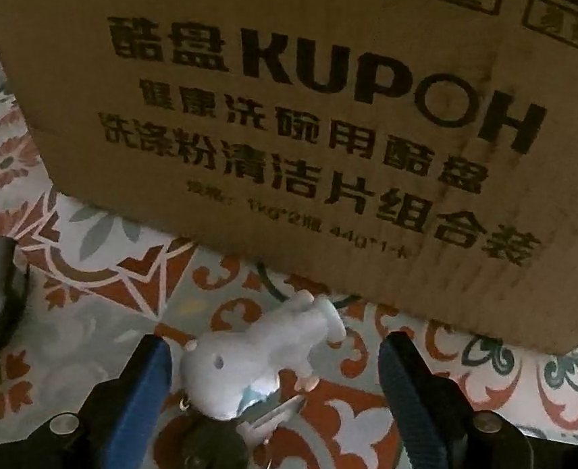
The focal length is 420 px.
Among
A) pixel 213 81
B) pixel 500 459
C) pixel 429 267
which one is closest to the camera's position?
pixel 500 459

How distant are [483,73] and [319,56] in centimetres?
3.3

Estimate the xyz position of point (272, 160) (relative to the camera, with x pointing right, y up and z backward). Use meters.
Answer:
(-0.004, 0.019, -0.108)

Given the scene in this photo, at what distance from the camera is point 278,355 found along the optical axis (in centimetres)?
11.7

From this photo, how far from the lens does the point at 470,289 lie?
11.9 cm

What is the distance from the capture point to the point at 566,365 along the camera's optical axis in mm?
132

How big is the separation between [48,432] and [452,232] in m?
0.11

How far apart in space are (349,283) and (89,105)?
10.5 centimetres

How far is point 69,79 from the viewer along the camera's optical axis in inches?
4.38

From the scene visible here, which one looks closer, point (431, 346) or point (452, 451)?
point (452, 451)

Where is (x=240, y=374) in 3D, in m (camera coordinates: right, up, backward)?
(-0.013, -0.039, -0.110)

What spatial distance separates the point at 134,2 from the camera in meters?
0.08

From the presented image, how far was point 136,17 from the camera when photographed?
86 millimetres

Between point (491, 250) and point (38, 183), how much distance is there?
8.04 inches

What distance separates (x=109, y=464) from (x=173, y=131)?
8.8cm

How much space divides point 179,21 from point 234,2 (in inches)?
0.62

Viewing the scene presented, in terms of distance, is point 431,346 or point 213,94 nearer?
point 213,94

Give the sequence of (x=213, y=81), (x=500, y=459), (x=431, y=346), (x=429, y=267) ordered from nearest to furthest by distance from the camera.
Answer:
(x=500, y=459) → (x=213, y=81) → (x=429, y=267) → (x=431, y=346)

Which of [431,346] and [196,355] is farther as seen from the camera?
[431,346]

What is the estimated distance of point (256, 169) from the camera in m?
0.11

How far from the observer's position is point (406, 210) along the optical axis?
0.341 ft

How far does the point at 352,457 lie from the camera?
116 mm

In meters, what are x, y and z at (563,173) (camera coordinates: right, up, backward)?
(0.060, 0.013, -0.076)
